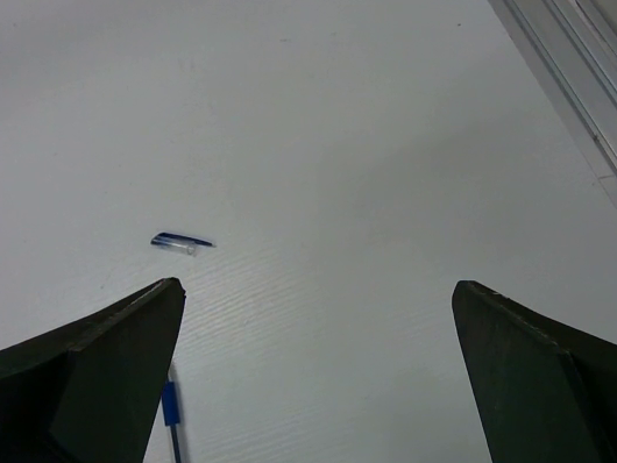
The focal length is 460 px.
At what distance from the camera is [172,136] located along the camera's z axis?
401 millimetres

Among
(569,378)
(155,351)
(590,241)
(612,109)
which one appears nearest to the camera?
(569,378)

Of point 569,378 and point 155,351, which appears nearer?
point 569,378

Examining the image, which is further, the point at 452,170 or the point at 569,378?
the point at 452,170

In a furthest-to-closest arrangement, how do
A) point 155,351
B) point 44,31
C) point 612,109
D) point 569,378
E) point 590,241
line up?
point 44,31 → point 612,109 → point 590,241 → point 155,351 → point 569,378

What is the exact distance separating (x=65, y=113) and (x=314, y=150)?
0.245 m

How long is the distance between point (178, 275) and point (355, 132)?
0.595 ft

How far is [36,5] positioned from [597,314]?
1.944 ft

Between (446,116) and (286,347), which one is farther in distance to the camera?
(446,116)

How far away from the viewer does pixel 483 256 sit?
0.325m

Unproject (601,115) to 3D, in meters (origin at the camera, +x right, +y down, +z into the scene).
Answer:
(0.235, -0.093, 0.360)

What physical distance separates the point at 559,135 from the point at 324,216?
18.9 centimetres

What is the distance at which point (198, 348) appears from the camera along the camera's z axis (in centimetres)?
34.0

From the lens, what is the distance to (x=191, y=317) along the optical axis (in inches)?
13.71

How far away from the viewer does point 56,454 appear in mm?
82

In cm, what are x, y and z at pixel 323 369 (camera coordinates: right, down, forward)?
(1.0, 9.6, 32.0)

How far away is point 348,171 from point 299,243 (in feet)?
0.228

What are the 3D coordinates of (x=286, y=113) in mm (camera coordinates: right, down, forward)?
(-18, -100, 388)

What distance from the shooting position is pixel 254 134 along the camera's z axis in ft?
1.272

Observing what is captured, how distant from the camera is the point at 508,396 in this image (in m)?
0.104

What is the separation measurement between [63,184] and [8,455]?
1.261 ft

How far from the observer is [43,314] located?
37.0cm

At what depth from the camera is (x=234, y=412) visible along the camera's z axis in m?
0.321
